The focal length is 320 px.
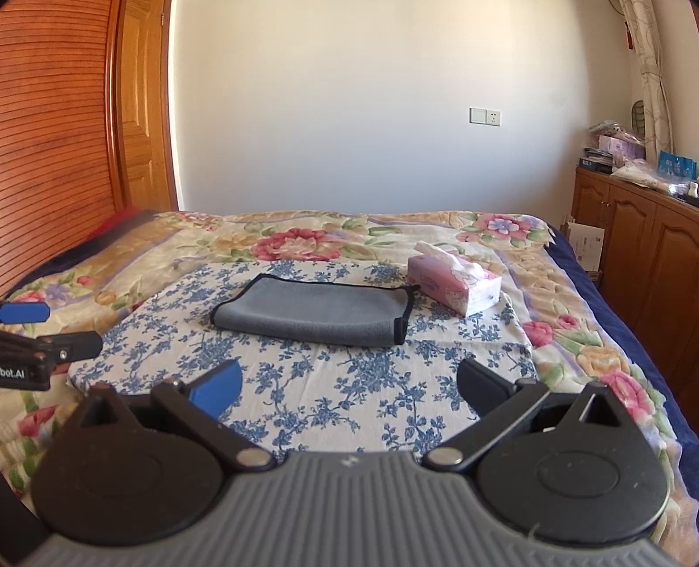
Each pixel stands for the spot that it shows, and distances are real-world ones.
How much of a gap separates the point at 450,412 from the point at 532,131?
171.0cm

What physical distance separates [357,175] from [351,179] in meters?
0.043

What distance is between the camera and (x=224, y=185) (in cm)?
188.9

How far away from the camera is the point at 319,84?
60.46 inches

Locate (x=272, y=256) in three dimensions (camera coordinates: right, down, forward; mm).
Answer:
(-196, -68, 812)

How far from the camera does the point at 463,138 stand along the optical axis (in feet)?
5.026

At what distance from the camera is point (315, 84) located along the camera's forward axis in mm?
1537

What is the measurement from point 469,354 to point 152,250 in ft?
2.800

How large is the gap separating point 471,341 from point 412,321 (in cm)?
10.1

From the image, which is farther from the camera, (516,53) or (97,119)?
(516,53)

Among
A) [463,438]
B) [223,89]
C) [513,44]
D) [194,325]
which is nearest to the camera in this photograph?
[463,438]

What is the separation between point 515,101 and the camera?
4.520ft

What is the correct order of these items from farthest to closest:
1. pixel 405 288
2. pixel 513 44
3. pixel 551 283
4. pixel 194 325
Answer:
pixel 513 44
pixel 551 283
pixel 405 288
pixel 194 325

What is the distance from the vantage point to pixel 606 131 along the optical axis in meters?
1.155

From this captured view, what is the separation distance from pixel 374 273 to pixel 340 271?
2.70 inches

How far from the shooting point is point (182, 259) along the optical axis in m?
0.804

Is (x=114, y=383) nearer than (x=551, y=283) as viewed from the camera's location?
Yes

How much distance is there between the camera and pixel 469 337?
0.449 m

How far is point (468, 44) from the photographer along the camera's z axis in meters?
1.291

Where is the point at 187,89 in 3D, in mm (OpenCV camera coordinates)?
(-1040, -1242, 1629)

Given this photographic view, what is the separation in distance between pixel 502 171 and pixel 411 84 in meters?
0.674

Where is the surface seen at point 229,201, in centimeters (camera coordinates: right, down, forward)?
(-75.9, -52.4, 193.2)

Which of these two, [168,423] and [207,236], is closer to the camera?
[168,423]
